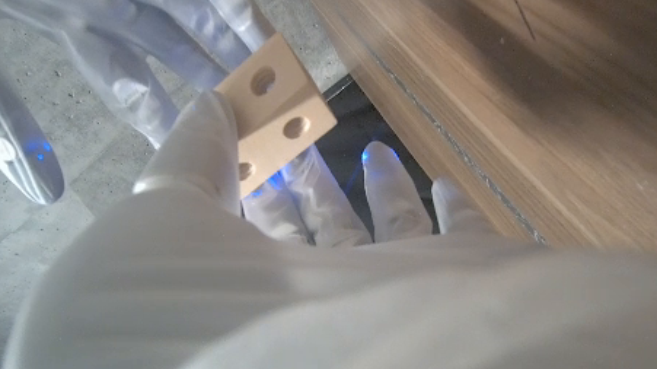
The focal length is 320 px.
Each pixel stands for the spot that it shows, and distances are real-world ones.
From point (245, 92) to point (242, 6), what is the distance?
72mm

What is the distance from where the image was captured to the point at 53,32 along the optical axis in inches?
6.35

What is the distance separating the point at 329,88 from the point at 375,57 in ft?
1.383

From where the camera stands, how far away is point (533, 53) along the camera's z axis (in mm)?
158

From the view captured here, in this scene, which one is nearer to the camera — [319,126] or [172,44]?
[319,126]

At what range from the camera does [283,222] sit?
0.164 metres

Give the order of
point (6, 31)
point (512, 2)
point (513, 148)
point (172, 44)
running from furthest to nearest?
point (6, 31) > point (513, 148) > point (172, 44) > point (512, 2)

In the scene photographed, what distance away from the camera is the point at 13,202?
2.486ft

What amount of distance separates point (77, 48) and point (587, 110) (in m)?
0.235

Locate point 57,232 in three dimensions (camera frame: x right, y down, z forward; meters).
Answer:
(-0.685, 0.117, 0.853)

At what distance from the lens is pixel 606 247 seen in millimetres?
184

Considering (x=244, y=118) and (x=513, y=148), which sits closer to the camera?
(x=244, y=118)

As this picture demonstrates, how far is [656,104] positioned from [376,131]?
62.9 cm

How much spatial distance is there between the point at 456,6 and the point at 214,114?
0.165m

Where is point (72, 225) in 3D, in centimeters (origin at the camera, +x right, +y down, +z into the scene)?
(-64.9, 10.0, 85.5)

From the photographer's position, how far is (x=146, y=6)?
174 millimetres

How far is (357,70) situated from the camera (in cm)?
67.6

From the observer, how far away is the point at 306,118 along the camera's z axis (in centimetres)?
13.0

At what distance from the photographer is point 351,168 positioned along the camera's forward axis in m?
0.724

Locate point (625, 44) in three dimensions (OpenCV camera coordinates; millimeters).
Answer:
(103, -44, 112)

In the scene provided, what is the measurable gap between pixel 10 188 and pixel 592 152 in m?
1.000

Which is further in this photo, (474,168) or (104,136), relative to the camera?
(104,136)

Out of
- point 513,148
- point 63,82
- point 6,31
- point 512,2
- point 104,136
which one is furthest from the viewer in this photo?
point 104,136
